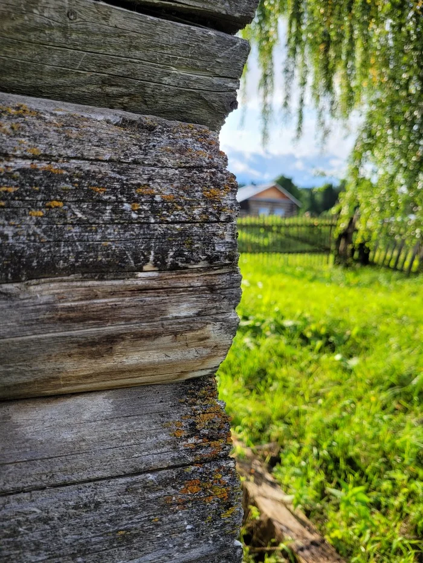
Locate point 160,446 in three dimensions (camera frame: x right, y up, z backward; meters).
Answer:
(-0.13, -0.43, -1.07)

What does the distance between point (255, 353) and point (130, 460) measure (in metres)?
3.11

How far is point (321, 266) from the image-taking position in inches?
448

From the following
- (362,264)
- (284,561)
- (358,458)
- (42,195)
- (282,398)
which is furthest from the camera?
(362,264)

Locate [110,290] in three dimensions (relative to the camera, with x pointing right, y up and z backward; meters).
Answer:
(-0.24, -0.02, -0.98)

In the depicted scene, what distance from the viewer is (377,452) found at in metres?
2.79

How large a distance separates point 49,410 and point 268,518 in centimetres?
176

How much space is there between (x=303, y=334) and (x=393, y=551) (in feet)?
8.74

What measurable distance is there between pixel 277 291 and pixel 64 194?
5643mm

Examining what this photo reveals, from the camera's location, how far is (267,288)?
6.61 m

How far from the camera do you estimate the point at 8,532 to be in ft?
3.09

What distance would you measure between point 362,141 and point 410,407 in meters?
2.33

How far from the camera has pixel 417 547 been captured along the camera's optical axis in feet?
7.21

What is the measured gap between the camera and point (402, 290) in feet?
23.3

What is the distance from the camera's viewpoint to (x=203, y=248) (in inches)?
41.2

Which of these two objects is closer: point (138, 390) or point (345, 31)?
point (138, 390)

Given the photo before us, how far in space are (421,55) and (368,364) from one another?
8.38ft

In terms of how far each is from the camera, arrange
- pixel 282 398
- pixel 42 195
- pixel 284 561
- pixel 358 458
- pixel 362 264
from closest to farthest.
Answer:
pixel 42 195 < pixel 284 561 < pixel 358 458 < pixel 282 398 < pixel 362 264

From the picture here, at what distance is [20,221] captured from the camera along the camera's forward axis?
3.00ft

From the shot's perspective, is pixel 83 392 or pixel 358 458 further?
pixel 358 458

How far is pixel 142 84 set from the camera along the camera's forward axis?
1127 millimetres

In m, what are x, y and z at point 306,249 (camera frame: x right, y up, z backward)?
(2.80, 0.95, -12.23)

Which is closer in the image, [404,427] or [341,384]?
[404,427]
